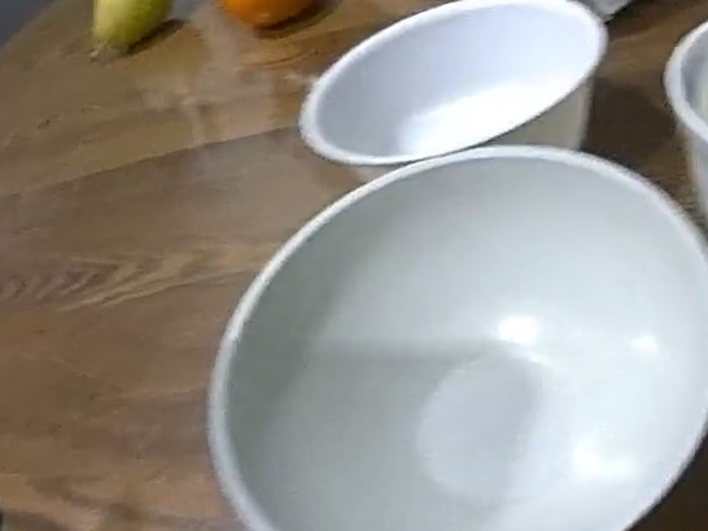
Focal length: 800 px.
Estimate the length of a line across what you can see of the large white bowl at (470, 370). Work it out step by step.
Physical span ≈ 13.9 cm
Opposite edges: (248, 528), (692, 222)
Span in pixels = √((692 − 248)² + (528 − 222)²) = 539 px
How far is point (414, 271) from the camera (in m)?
0.256
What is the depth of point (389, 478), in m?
0.243
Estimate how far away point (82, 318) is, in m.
0.351
